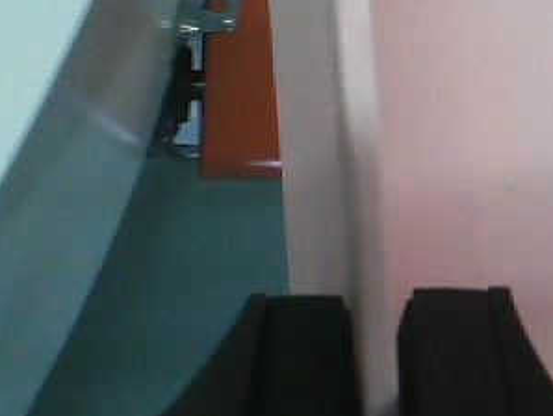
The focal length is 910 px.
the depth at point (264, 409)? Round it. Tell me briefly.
Measured from the camera, point (264, 409) is 0.09 metres away.
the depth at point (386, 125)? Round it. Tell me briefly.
Measured from the camera, point (386, 125) is 0.20 metres away.
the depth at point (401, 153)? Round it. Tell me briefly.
Measured from the camera, point (401, 153) is 0.22 metres away.
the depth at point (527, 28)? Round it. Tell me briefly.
Measured from the camera, point (527, 28) is 0.25 metres away.
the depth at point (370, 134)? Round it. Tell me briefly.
Measured from the camera, point (370, 134) is 0.11 metres away.
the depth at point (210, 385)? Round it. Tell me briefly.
Measured from the camera, point (210, 385) is 0.09 metres away.
